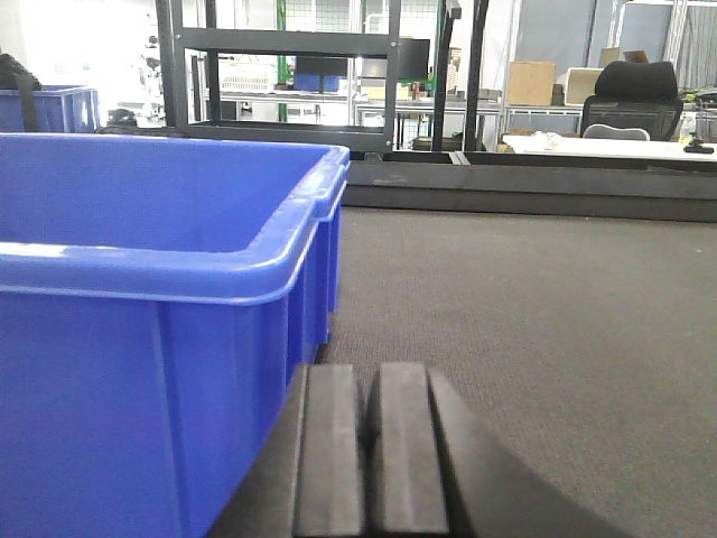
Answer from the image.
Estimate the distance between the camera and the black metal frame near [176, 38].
~165.5 centimetres.
